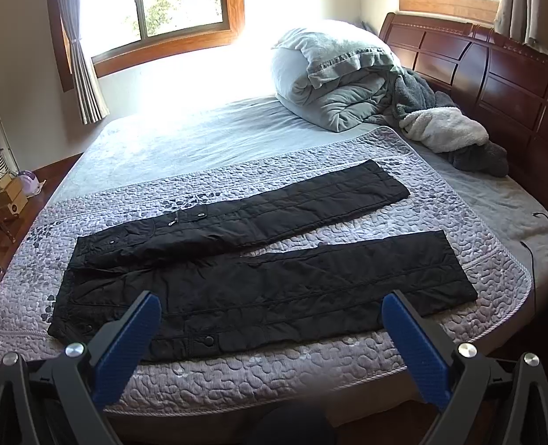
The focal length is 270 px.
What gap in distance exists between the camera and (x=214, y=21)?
1721 mm

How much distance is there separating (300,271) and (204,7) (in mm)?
2224

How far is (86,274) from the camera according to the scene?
1.754ft

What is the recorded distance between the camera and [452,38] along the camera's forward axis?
920mm

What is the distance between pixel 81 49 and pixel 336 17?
210.7 cm

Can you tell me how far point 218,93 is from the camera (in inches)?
78.99

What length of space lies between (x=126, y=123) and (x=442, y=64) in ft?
6.130

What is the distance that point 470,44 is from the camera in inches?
32.31

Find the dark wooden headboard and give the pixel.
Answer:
(535, 107)

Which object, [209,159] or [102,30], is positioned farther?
[102,30]

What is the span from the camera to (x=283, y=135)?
3.560 ft

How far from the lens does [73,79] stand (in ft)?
4.837

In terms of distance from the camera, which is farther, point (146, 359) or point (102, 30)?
point (102, 30)

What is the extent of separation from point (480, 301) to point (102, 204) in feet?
3.699

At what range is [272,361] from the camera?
40.6 cm

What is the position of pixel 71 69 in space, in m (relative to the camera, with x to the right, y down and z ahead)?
(-1.697, -1.274, 1.497)

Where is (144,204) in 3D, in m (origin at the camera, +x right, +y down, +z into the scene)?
(-0.412, -0.055, 0.786)

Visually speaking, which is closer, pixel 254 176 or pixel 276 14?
pixel 254 176
